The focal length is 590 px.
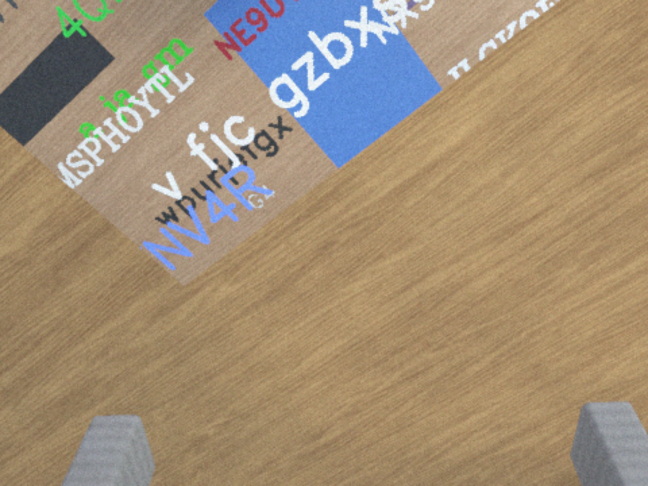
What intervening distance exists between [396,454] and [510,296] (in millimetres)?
185

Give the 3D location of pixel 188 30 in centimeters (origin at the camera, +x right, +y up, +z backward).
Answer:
(-7.8, 12.2, -34.4)

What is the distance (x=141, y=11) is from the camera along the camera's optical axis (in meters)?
0.339

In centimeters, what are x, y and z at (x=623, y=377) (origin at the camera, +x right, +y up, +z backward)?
(24.4, -11.0, -47.3)

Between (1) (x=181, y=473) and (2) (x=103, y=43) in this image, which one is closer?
(2) (x=103, y=43)

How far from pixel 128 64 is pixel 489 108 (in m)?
0.219

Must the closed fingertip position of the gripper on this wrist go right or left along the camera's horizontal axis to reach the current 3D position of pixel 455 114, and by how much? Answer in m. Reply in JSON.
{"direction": "right", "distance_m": 0.075}

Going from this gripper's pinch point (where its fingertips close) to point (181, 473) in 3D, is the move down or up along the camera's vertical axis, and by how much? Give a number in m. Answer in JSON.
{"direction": "down", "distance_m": 0.168}

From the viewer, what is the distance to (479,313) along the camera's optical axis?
44.2cm

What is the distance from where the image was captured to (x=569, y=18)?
33.8 cm

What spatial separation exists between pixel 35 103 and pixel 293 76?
0.157m

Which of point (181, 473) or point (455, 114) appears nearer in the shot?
point (455, 114)

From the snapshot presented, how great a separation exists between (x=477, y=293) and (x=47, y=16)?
32.9 centimetres

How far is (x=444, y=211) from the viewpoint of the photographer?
400 millimetres

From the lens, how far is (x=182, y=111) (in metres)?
0.367

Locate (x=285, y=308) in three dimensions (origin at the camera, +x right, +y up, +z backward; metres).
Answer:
(-0.028, -0.049, -0.441)

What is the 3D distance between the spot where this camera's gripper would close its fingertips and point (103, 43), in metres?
0.313

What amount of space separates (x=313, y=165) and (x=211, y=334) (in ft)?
0.521

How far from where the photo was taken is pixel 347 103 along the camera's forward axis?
363 millimetres

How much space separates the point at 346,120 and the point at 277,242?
99mm

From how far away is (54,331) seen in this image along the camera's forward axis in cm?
45.2

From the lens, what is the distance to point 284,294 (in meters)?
0.435

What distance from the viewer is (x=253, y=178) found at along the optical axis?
0.389m
